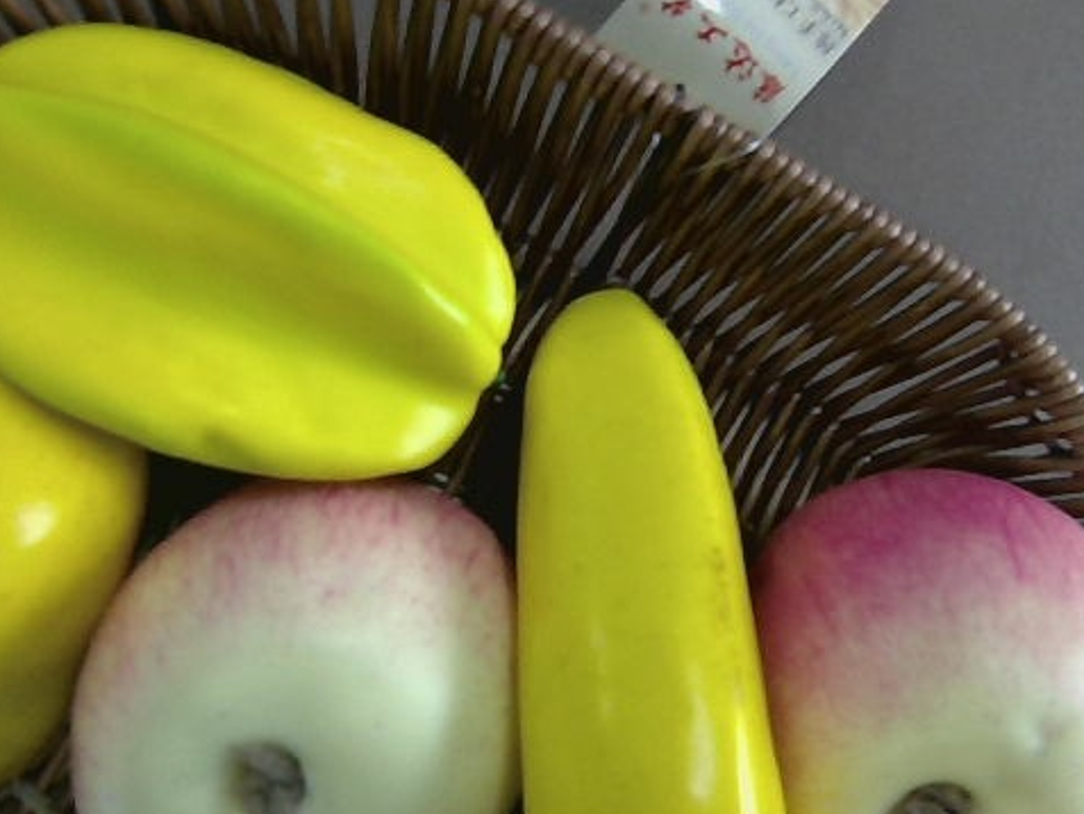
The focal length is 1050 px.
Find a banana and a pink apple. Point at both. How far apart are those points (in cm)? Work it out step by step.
Banana: pixel (648, 769), depth ≈ 15.1 cm
Pink apple: pixel (296, 710), depth ≈ 15.4 cm
Gap across the image ≈ 5.2 cm
Depth gap = 15.4 - 15.1 = 0.3 cm
Total distance = √(gap across the image² + depth gap²) = √(5.2² + 0.3²) = 5.2 cm
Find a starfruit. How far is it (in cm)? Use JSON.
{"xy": [221, 262], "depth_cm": 16.0}
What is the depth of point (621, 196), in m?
0.208
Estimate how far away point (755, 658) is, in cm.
16.9
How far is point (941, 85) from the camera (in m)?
0.244
